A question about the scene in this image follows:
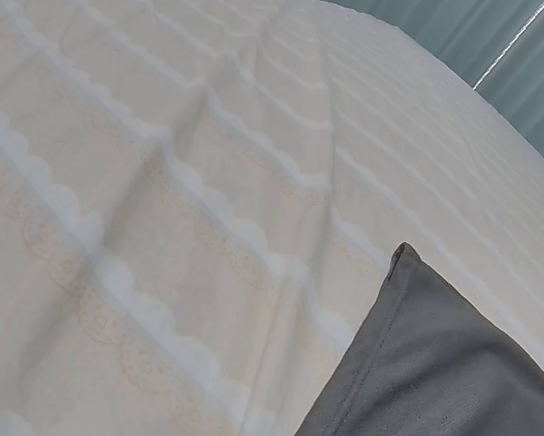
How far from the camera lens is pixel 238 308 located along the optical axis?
17.1 cm

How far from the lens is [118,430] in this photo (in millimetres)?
114

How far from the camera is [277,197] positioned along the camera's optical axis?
239mm

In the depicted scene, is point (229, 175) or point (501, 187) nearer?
point (229, 175)

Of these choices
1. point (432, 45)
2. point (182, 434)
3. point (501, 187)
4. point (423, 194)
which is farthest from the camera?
point (432, 45)

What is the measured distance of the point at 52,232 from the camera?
159 mm

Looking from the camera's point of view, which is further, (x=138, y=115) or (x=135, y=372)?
(x=138, y=115)

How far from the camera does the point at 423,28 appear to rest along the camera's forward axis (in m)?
1.364

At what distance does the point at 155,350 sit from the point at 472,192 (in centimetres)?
41.6

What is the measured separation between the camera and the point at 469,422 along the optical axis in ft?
0.524

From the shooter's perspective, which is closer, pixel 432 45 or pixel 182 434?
pixel 182 434

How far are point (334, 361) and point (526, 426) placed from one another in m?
0.159

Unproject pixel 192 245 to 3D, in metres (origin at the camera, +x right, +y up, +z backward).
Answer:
(-0.042, -0.014, -0.187)

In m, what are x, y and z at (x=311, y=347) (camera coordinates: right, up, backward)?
(0.019, -0.065, -0.168)

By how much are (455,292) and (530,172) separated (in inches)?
26.33

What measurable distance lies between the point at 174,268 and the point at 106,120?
0.124 metres

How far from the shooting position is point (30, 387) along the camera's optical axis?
11.2 centimetres

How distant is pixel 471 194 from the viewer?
40.0 cm

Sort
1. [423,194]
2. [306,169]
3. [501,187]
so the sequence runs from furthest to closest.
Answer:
[501,187] → [423,194] → [306,169]

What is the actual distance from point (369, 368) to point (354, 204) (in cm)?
13.9

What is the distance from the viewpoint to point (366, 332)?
0.598 feet

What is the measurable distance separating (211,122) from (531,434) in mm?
328

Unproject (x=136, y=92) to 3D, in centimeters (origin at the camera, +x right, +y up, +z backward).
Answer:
(-10.3, 9.7, -26.5)
